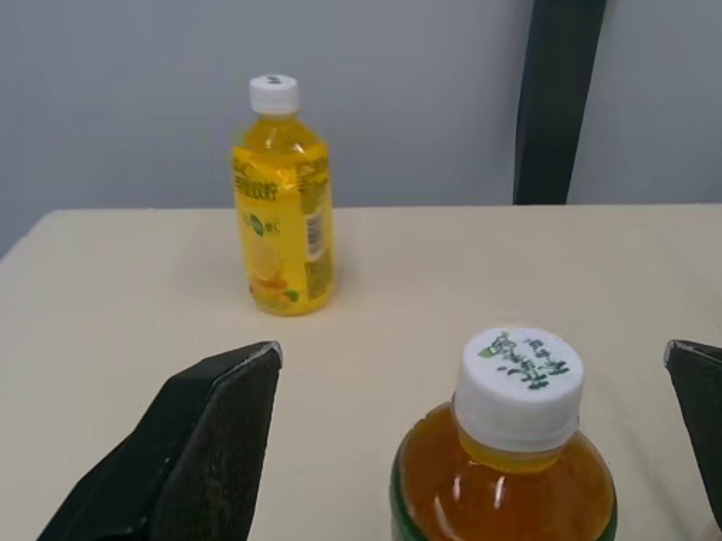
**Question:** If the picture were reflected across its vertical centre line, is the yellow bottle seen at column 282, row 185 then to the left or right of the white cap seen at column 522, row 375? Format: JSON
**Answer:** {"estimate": "right"}

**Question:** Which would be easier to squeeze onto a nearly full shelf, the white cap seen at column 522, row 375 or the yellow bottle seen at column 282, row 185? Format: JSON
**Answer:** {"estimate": "the white cap"}

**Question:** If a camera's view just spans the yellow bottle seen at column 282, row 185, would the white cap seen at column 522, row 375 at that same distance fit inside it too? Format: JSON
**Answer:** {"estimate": "yes"}

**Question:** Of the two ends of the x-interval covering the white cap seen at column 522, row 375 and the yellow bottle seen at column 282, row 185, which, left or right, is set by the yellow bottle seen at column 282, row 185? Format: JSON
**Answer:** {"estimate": "left"}

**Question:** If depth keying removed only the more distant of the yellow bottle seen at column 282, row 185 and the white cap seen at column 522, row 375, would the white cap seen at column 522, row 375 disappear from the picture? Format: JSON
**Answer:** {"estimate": "no"}

